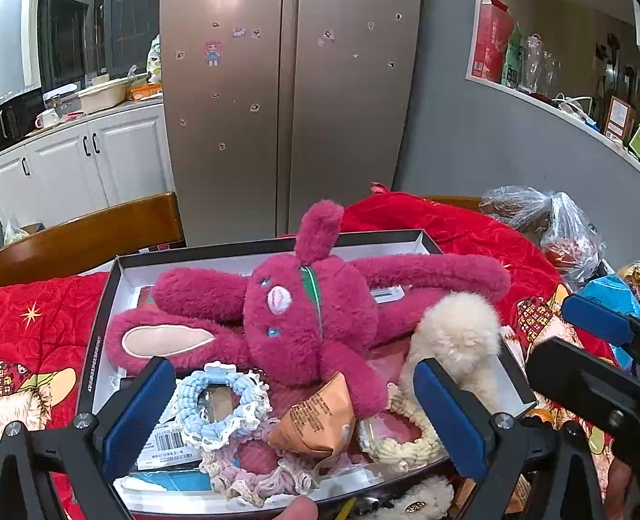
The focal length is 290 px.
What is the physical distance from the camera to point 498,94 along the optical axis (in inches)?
25.62

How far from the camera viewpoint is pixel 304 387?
0.623ft

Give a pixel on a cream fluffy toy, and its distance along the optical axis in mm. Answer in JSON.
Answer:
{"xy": [455, 329], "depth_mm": 154}

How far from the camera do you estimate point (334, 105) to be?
0.932 metres

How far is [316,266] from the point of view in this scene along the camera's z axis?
7.60 inches

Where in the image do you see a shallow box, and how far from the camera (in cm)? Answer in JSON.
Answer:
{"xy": [104, 305], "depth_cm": 18.3}

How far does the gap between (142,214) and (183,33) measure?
710 millimetres

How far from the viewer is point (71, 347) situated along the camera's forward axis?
0.180 meters

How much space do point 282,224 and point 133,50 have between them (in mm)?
1392

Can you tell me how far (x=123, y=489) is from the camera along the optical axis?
4.23 inches

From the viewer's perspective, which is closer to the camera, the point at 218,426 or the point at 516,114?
the point at 218,426

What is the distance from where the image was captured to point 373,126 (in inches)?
40.26

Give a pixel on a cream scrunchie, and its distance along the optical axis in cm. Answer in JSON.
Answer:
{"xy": [403, 442], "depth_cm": 15.4}

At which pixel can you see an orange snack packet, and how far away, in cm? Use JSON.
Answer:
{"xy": [318, 419], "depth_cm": 12.8}

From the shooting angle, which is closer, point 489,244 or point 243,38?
point 489,244

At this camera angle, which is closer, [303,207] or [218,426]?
[218,426]

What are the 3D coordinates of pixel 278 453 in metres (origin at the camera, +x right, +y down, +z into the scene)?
(-0.021, 0.110, 0.137)

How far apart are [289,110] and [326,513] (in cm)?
103.6

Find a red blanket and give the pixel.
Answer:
(7, 324)

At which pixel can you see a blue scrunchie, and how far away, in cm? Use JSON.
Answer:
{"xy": [219, 400], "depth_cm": 17.2}

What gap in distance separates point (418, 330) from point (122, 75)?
1.882m

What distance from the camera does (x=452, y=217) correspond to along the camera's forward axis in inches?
15.09

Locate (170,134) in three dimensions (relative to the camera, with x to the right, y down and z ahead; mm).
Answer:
(-498, -437, 828)
